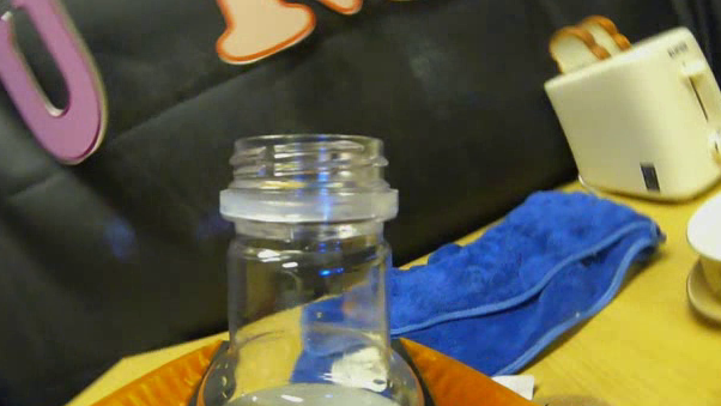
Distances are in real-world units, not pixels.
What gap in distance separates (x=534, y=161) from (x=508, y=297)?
0.279m

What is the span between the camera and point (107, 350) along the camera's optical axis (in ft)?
1.556

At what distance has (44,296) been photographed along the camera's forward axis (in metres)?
0.440

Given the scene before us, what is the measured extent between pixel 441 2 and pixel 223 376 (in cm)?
50.3

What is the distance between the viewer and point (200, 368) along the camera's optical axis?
4.10 inches

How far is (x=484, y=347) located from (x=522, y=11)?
488mm

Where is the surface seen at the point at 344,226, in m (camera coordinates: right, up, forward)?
(-0.003, -0.006, 0.084)

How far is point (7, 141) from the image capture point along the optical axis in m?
0.400

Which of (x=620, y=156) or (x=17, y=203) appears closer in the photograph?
(x=620, y=156)

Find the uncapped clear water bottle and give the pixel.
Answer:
[311,321]

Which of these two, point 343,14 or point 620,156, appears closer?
point 620,156

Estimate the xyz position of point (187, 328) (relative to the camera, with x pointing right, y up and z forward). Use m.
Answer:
(-0.249, -0.216, 0.496)

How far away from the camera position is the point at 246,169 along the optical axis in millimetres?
85

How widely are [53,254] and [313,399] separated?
577 mm

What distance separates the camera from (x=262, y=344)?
8.6 cm

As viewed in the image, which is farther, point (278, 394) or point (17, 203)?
point (17, 203)

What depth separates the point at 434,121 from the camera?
0.449 metres

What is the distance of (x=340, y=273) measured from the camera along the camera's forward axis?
84 mm
